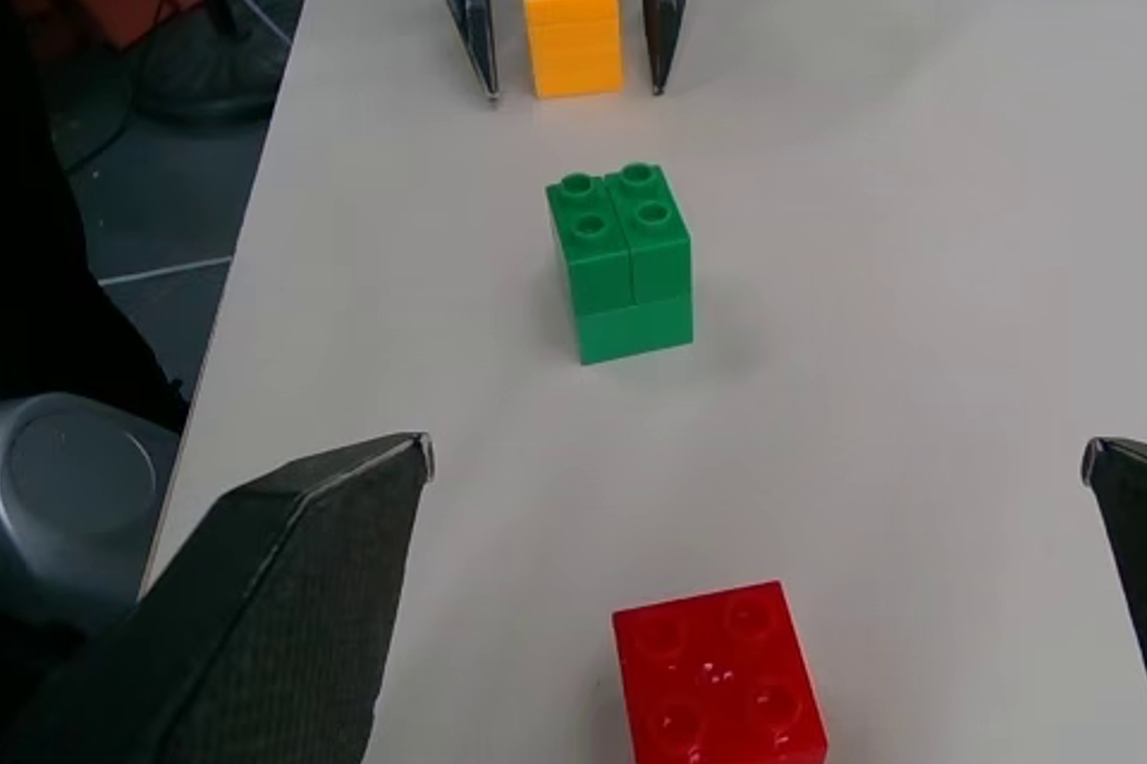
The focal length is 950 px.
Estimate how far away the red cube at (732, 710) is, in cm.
15.6
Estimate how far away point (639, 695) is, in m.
0.155
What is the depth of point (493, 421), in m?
0.236
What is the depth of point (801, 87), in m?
0.334
